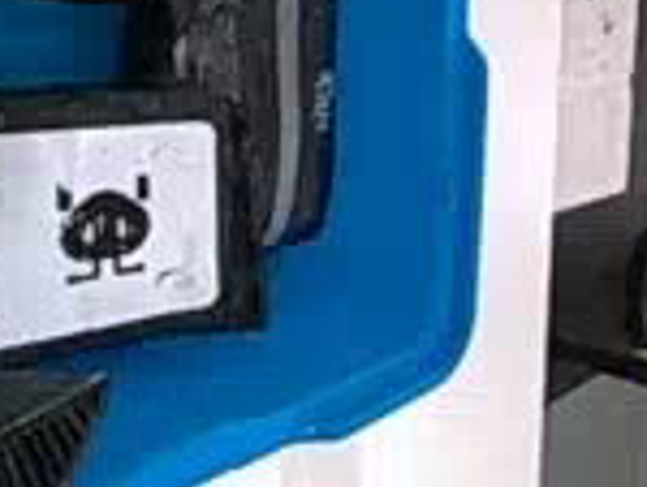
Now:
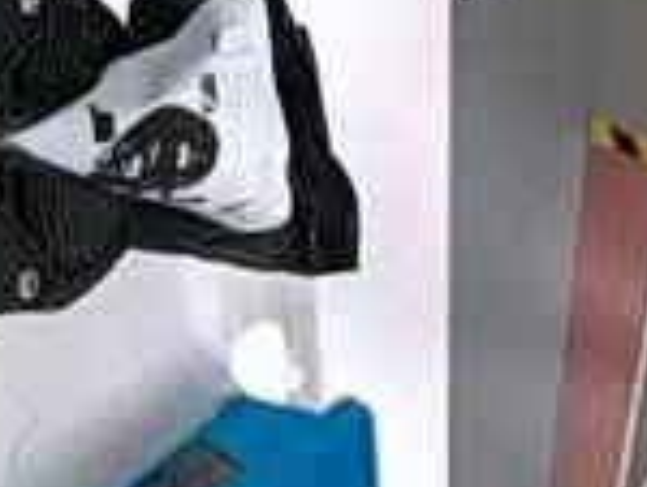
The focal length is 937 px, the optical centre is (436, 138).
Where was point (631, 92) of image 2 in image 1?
out of view
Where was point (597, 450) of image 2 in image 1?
out of view
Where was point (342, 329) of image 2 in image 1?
out of view
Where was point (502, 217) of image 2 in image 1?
out of view
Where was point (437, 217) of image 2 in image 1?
out of view
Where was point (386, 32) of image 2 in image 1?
out of view
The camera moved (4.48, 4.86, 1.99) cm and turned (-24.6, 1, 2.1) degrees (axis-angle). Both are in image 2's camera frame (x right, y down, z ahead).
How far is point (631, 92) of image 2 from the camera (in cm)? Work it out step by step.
Match in image 1: out of view, so can't triangulate
Depth ≈ 268.9 cm
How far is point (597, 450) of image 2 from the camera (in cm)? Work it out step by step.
Match in image 1: out of view, so can't triangulate
Depth ≈ 419.4 cm
